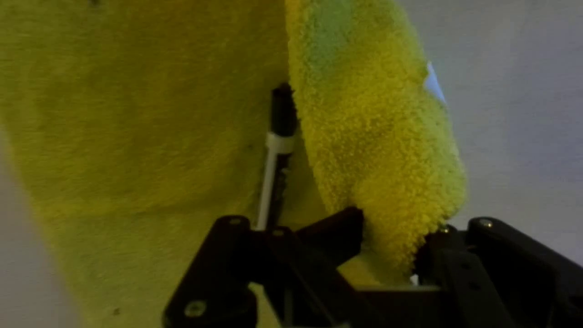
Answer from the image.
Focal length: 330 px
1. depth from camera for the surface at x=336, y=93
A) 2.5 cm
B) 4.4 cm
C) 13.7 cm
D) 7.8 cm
C)
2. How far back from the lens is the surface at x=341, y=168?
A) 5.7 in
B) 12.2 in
A)
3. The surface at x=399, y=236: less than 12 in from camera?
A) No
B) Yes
B)
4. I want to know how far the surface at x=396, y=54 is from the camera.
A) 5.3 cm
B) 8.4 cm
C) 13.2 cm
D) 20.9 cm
C)
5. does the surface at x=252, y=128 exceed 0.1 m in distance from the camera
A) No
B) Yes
B)
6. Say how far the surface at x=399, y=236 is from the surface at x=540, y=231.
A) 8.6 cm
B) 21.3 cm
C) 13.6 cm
B)
